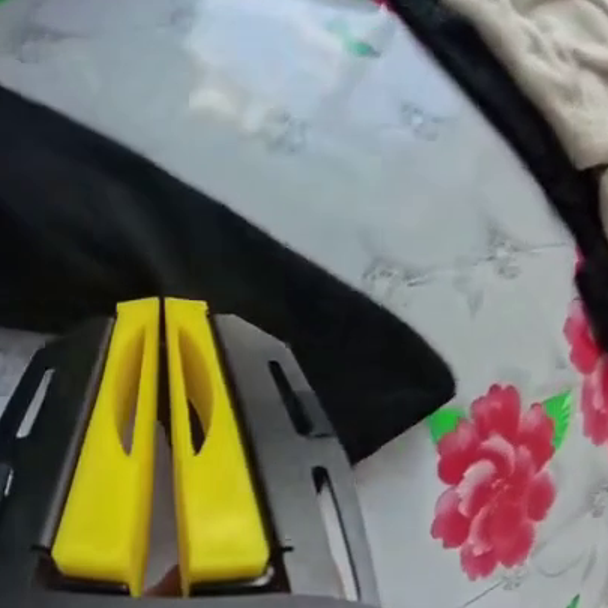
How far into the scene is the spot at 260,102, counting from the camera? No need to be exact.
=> That's 33 centimeters.
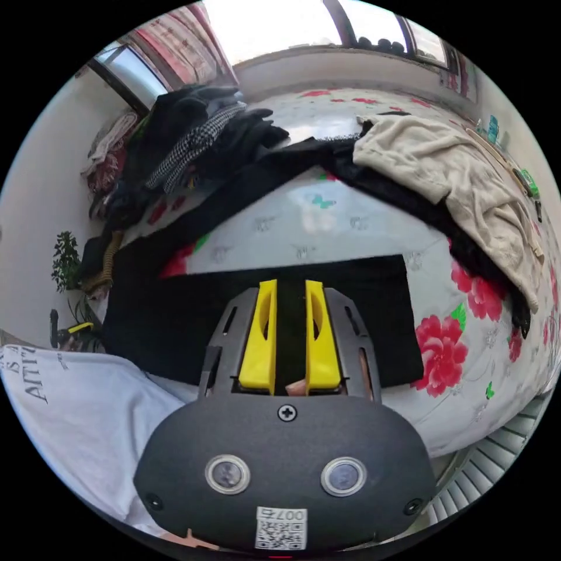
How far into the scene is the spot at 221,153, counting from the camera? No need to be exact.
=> That's 38 centimeters.
